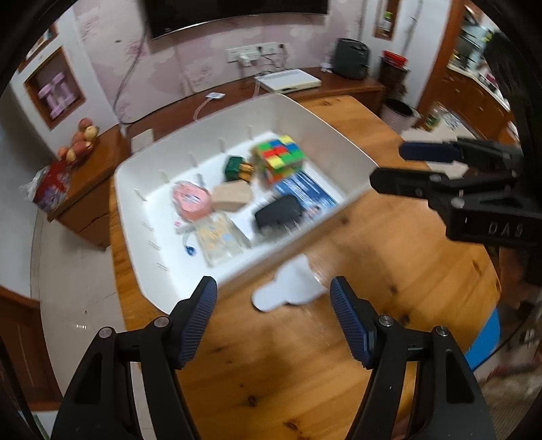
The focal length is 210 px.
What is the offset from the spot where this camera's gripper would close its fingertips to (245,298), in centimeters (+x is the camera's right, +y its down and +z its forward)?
(-3.4, 5.5, 12.1)

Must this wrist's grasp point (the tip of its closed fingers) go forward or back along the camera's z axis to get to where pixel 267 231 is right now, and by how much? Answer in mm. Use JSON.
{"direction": "forward", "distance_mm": 116}

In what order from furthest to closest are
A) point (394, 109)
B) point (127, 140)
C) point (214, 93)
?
point (394, 109) → point (214, 93) → point (127, 140)

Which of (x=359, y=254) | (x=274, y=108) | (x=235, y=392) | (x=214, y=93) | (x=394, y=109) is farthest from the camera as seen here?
(x=394, y=109)

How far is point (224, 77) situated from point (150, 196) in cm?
111.7

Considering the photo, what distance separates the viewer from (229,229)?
26.2cm

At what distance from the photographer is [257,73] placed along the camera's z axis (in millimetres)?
1085

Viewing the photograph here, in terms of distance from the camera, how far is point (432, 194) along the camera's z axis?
0.080 meters

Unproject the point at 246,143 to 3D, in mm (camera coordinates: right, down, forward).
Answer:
(-48, -158, 370)

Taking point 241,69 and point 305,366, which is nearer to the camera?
point 305,366

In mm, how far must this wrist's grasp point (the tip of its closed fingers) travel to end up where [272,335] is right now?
139

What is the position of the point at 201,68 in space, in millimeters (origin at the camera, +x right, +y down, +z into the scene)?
(-408, -916, 893)

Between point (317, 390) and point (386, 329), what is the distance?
0.205 meters

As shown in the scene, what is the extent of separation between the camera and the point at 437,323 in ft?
0.719

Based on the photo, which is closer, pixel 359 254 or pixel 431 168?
pixel 359 254

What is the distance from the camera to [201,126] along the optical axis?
29.1cm

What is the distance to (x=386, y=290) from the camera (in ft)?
0.820

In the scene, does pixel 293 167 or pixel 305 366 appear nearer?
pixel 305 366

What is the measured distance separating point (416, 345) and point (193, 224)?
281mm

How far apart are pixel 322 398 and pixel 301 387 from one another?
3.4 centimetres

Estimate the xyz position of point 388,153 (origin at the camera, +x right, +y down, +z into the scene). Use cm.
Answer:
(24.5, -15.5, 37.0)

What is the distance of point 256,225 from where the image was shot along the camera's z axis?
0.243 m

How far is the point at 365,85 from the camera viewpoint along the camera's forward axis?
108.9 cm

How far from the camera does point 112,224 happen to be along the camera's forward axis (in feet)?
0.986

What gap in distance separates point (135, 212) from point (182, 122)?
0.844 m

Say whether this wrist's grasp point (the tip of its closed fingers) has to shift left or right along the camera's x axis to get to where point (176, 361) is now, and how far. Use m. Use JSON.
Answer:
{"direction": "left", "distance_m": 0.035}

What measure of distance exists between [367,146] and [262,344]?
0.404 meters
